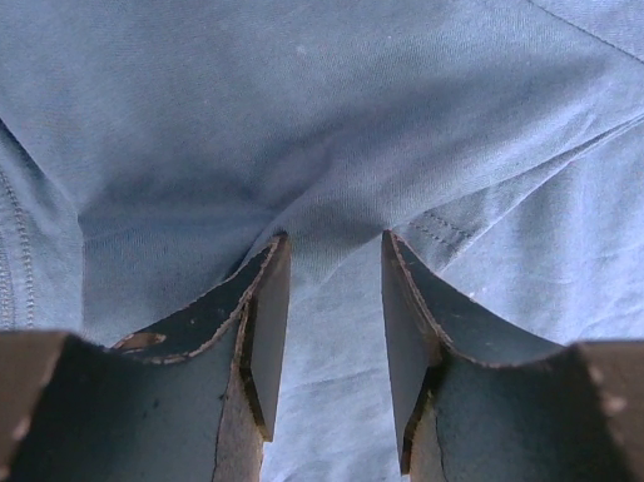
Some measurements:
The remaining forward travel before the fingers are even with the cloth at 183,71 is 3 centimeters.
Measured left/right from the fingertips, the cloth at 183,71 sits 4 centimeters to the left.
